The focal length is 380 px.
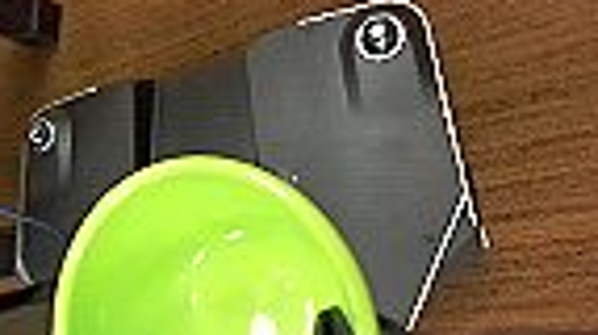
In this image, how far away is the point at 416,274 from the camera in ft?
1.262

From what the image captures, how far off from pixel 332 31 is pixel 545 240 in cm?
42.7

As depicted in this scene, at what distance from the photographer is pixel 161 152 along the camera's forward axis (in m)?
0.577

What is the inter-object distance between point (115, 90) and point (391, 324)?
1.895 ft

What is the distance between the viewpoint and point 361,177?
1.400 feet

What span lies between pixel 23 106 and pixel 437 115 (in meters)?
0.959

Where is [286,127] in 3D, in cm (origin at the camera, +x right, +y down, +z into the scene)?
(-1.6, -4.9, 46.5)

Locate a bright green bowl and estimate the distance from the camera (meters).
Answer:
(202, 265), 0.169 meters

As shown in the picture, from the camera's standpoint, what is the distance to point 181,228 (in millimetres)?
163

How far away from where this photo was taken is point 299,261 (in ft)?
0.516

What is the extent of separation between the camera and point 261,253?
0.165 metres

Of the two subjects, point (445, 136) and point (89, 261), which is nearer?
point (89, 261)

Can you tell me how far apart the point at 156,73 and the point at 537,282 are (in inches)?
28.77

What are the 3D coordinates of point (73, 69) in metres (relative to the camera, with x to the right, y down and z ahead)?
(-0.523, -0.228, 0.865)

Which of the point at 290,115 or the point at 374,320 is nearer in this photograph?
the point at 374,320

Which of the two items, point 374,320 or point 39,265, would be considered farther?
point 39,265

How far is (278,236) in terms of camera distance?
16.1 cm

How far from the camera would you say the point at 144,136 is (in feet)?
1.861
